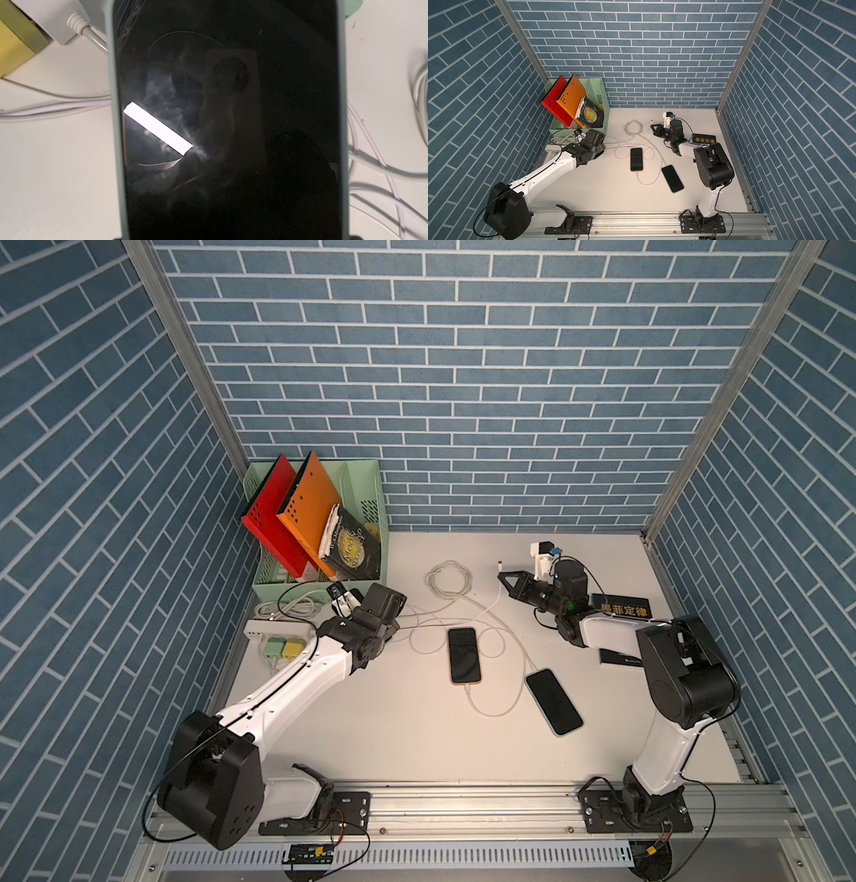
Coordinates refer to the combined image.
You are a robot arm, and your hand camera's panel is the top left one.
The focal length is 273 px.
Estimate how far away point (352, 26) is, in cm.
29.6
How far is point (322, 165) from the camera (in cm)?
8.1
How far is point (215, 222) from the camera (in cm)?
8.0
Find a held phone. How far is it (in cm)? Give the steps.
Pixel: (229, 121)
Edge pixels: (116, 151), (345, 133)
Size in the image = √((345 − 116)² + (151 − 133)²) = 230 px
Physical size ≈ 6.7 cm
Depth = focal length × physical size / size in the image = 273 × 6.7 / 230 = 8.0 cm
